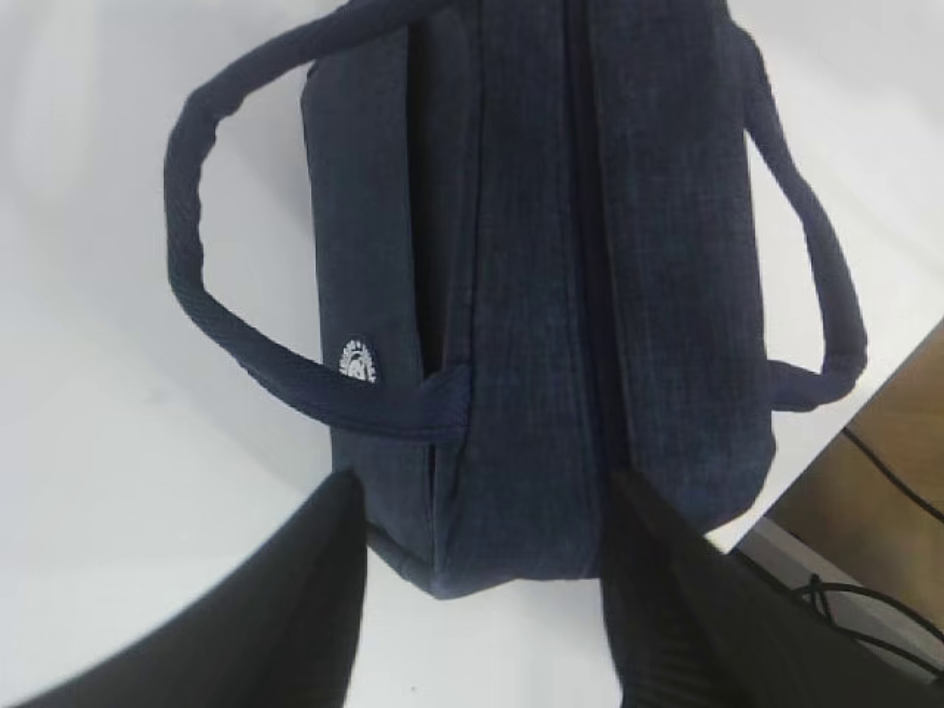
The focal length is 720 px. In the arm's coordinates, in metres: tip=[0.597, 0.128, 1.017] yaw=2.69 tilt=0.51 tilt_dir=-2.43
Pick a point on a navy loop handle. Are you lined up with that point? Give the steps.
Navy loop handle: at (428, 413)
Spot straight below the gripper: (420, 487)
Offset right in the picture ≈ 0.002 m
Offset up in the picture ≈ 0.020 m
Picture right, in the arm's axes = (cos(yaw), sin(yaw)) = (cos(2.69), sin(2.69)) = (-0.900, 0.436)
Picture up, in the arm's axes = (-sin(yaw), cos(yaw)) = (-0.436, -0.900)
Move = offset right × picture right + offset up × picture up = 0.002 × (-0.900, 0.436) + 0.020 × (-0.436, -0.900) = (-0.011, -0.017) m
Goal = tip + move = (0.597, 0.128) + (-0.011, -0.017) = (0.586, 0.111) m
Length of the move = √((-0.011)² + (-0.017)²) = 0.02025 m
Lined up (within 0.02 m)? 0.02025 ≥ 0.02, so no
